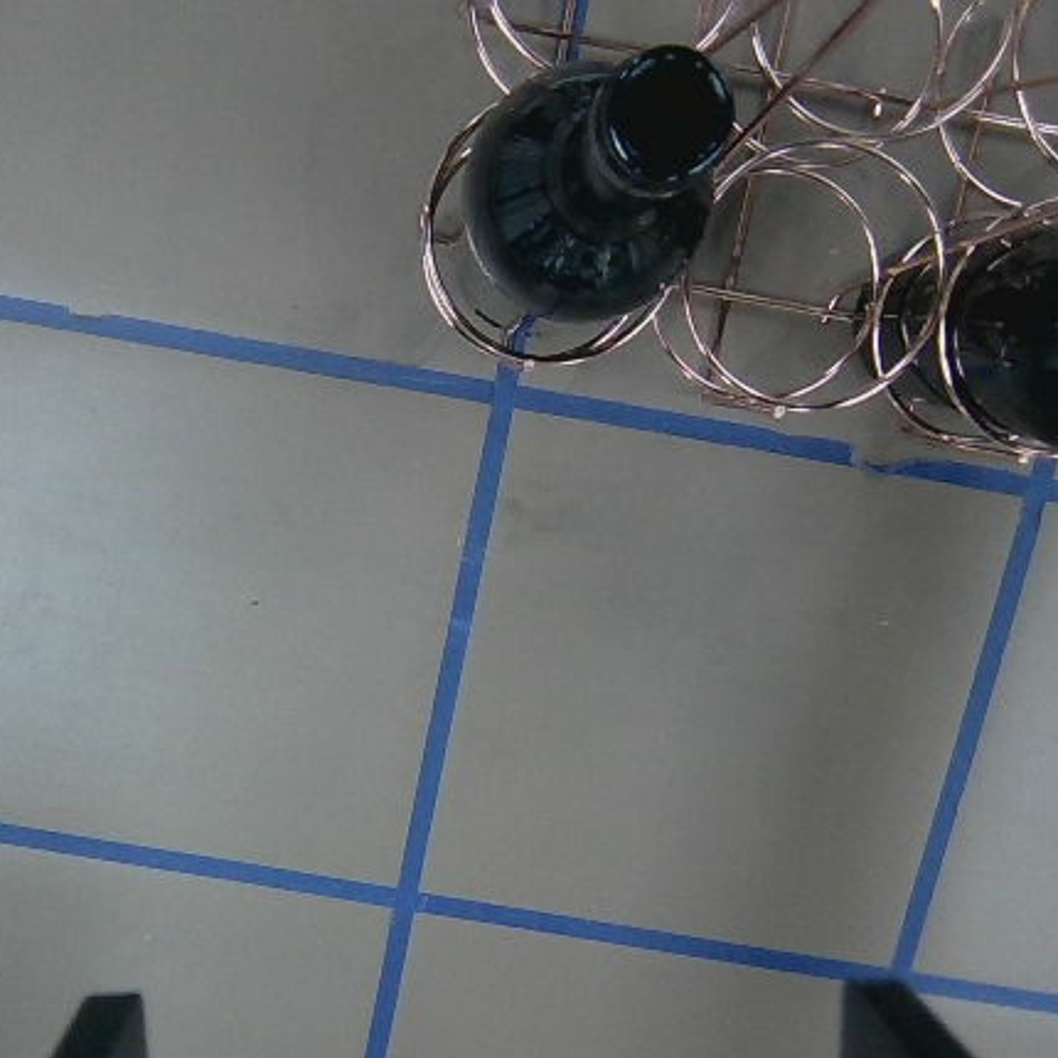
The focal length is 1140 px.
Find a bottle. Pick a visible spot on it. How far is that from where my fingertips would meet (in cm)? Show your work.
Where the fingertips would meet: pixel (487, 1010), depth: about 16.0 cm
Bottle: pixel (552, 244), depth: about 31.1 cm
Ahead = object depth - fingertip depth = 31.1 - 16.0 = 15.1 cm
Right of the fingertips: about 2.8 cm
Down from the fingertips: about -15.3 cm
Total distance = sqrt(ahead^2 + right^2 + down^2) = sqrt(15.1^2 + 2.8^2 + (-15.3)^2) = 21.7 cm
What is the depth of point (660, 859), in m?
0.528
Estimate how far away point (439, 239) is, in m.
0.471
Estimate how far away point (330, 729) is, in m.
0.518
